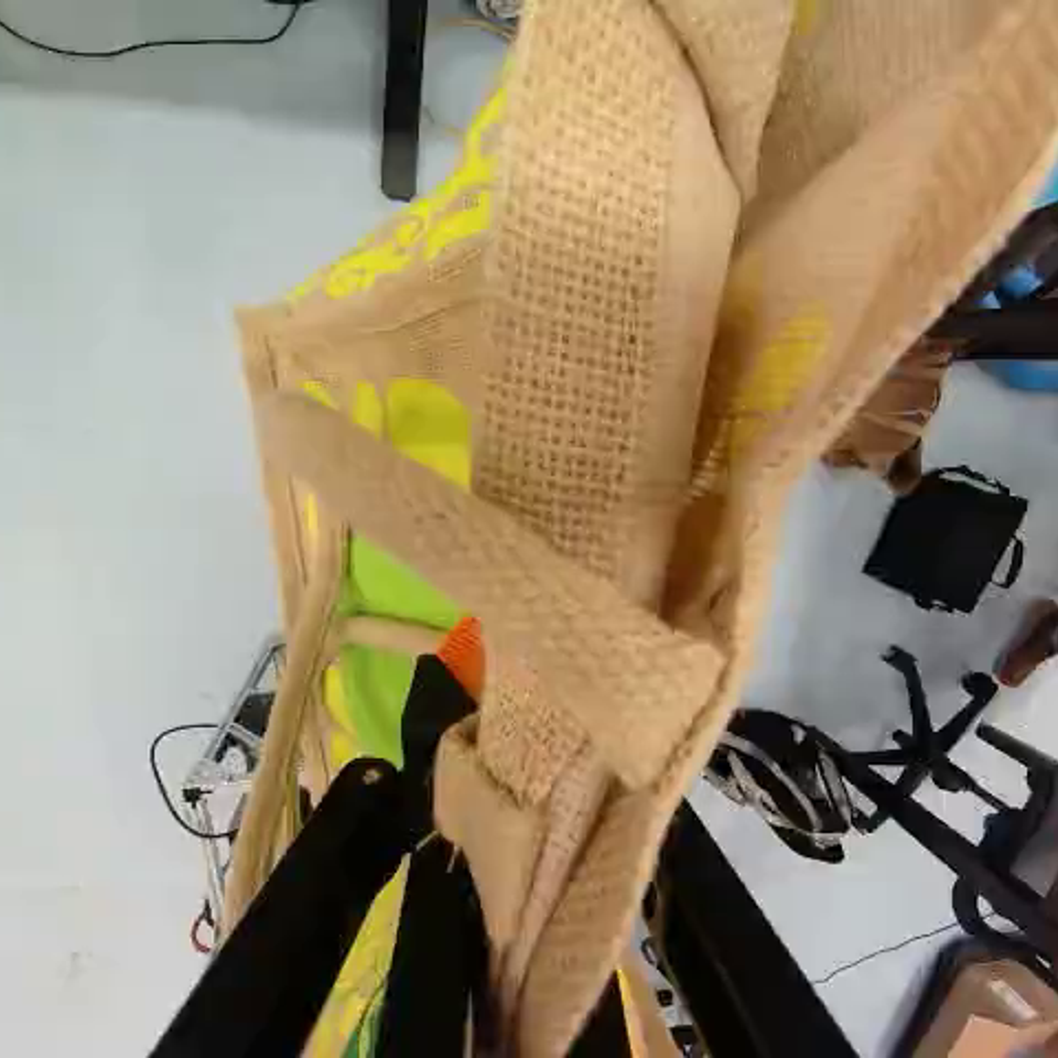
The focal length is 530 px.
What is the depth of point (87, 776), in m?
1.241
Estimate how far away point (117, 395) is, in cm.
104.8
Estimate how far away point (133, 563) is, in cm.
113.7
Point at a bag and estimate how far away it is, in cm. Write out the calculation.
Position in the image: (948, 534)
Edges: (922, 607), (987, 477)
Apparent size = √((987 - 922)² + (607 - 477)²) = 145 px
Physical size ≈ 37.9 cm
Distance = focal length · physical size / apparent size = 530 · 37.9 / 145 = 138.5 cm
